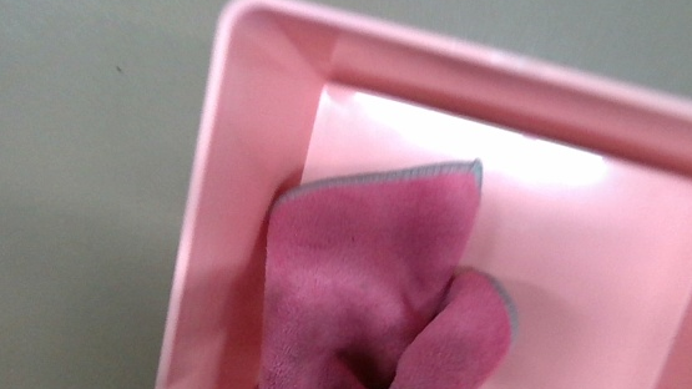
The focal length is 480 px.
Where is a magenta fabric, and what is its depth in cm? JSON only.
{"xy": [383, 332], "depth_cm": 24.4}
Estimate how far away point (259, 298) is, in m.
0.26
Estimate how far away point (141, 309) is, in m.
0.29
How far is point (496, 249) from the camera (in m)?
0.26
